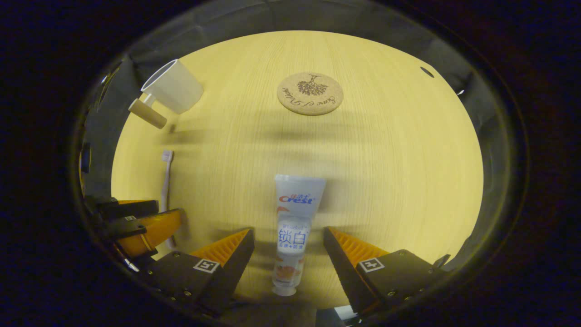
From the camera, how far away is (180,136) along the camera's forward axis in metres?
0.186

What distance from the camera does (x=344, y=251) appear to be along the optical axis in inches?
3.67

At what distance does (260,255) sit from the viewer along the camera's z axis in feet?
0.475

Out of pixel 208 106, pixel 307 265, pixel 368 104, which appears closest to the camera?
pixel 307 265

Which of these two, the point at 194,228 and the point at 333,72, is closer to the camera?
the point at 194,228

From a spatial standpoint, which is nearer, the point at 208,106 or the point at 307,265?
the point at 307,265

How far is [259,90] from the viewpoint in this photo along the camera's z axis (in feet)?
0.622

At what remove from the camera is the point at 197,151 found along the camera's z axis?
0.177 metres

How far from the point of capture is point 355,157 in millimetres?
159

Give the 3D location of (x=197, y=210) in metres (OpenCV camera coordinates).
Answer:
(-0.126, 0.065, 0.160)

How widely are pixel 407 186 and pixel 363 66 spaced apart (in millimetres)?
253

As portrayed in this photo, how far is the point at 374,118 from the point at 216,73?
31.0cm

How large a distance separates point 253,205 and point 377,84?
28.5 centimetres

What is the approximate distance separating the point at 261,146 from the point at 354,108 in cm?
13.7

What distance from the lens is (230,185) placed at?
0.164 metres

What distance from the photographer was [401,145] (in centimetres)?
15.7

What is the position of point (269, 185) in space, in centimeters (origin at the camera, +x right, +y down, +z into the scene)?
(-2.4, 2.3, 16.0)

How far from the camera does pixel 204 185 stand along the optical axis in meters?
0.166

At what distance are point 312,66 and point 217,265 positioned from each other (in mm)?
315

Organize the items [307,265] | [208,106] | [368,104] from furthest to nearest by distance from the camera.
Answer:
1. [208,106]
2. [368,104]
3. [307,265]

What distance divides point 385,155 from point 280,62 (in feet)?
0.816

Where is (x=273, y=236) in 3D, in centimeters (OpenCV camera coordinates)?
(-2.0, 8.9, 14.9)
